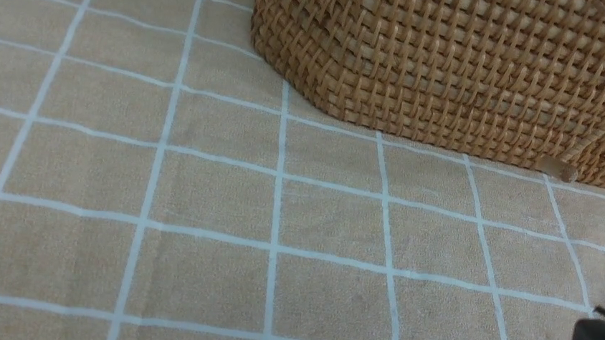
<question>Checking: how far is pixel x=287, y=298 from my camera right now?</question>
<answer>0.238m</answer>
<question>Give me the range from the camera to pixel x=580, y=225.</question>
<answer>0.330m</answer>
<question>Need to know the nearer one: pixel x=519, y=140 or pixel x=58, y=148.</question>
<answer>Pixel x=58, y=148</answer>
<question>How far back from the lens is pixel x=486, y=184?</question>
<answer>0.324m</answer>
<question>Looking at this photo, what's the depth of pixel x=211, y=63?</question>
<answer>0.325m</answer>
